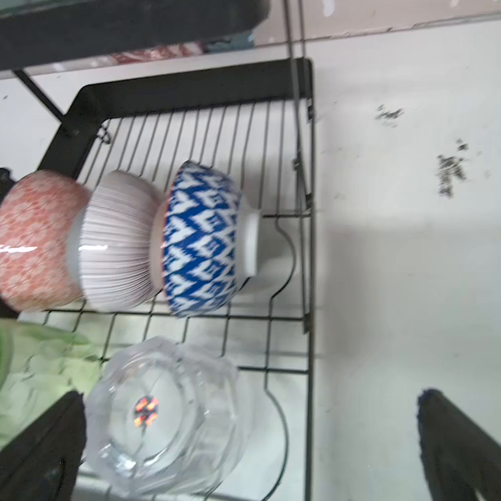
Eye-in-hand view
**Does a rightward nudge carry the red-flowered bowl located at (43, 202) toward the centre or away from the centre of the image?
[1] away from the centre [2] toward the centre**
[2]

**To get the red-flowered bowl located at (43, 202) more centred, should the arm rotate the camera a bit right?
[1] yes [2] no**
[2]

